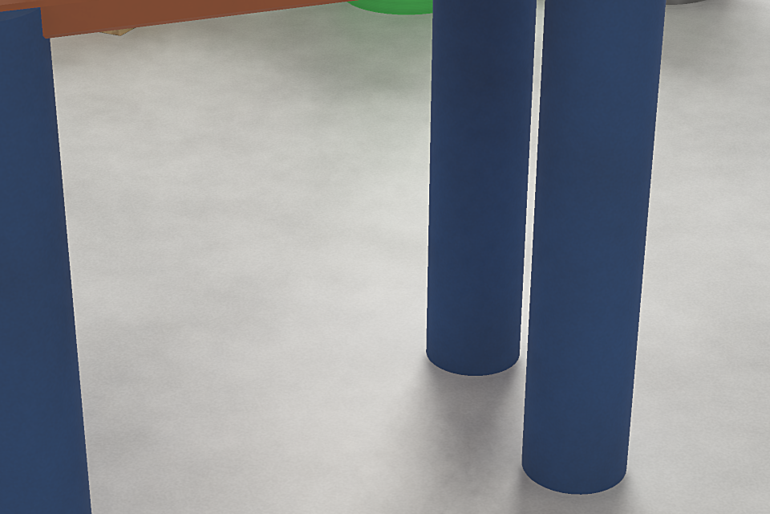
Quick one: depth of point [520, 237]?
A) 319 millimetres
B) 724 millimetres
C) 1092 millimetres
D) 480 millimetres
D
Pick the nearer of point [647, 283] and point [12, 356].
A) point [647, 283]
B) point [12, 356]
B
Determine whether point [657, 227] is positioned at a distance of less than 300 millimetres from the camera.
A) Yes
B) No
B
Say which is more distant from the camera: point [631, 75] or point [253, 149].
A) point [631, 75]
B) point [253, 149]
B
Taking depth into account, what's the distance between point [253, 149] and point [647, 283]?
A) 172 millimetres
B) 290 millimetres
A
